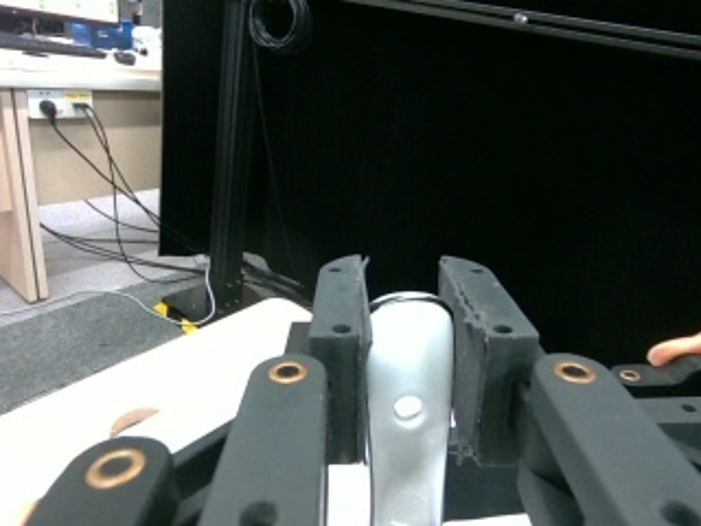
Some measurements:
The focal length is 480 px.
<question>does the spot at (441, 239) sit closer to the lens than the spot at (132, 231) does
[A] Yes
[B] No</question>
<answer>A</answer>
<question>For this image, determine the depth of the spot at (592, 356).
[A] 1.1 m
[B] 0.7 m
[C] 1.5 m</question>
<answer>A</answer>
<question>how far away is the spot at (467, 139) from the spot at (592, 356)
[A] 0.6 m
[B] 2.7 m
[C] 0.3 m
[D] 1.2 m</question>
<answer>A</answer>
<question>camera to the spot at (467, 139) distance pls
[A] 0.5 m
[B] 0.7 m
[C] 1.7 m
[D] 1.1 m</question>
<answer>D</answer>
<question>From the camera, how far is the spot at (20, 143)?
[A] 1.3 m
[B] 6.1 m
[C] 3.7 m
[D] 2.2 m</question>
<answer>A</answer>
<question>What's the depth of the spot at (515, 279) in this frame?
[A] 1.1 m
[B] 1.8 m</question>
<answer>A</answer>
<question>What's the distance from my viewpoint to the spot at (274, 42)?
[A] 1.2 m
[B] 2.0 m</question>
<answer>A</answer>
